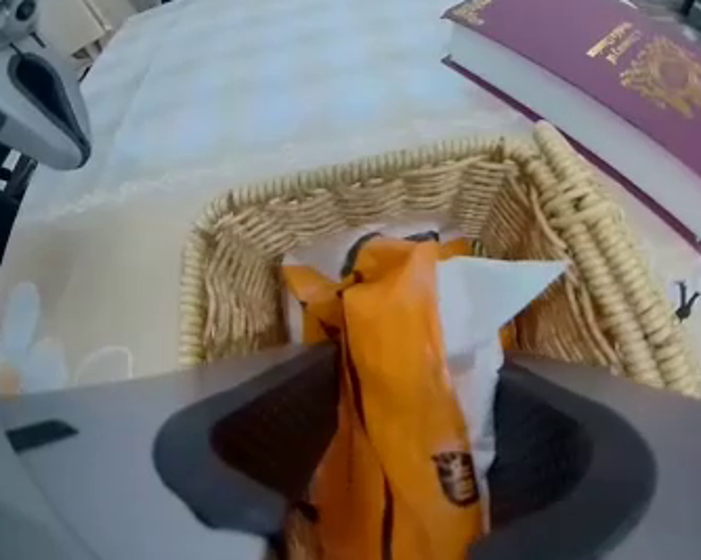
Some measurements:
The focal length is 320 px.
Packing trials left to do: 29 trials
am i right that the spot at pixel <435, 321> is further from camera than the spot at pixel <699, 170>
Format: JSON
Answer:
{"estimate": false}
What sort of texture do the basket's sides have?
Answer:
The sides have a ribbed, woven wicker texture.
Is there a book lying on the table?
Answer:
Yes, there is.
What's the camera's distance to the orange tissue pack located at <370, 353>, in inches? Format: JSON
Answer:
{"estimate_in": 3.5}
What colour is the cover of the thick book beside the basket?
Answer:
The book's cover is a purplish maroon.
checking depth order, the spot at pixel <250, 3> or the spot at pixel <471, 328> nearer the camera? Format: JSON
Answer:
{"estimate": "spot at pixel <471, 328>"}
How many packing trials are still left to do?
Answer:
29 trials
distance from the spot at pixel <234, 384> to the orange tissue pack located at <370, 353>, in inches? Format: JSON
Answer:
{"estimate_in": 1.4}
